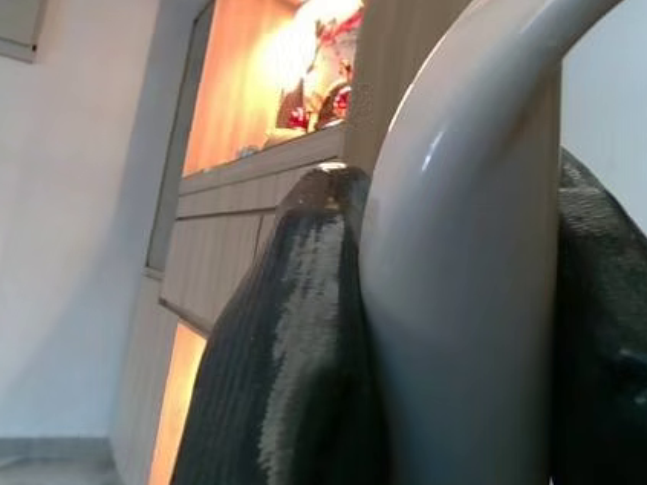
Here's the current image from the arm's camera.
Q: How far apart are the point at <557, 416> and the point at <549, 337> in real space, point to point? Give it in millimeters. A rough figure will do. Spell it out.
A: nine millimetres
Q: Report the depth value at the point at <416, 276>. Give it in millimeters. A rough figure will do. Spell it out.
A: sixty millimetres
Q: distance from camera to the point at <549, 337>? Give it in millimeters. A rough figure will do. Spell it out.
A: sixty-three millimetres
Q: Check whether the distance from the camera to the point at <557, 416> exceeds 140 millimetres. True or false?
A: false
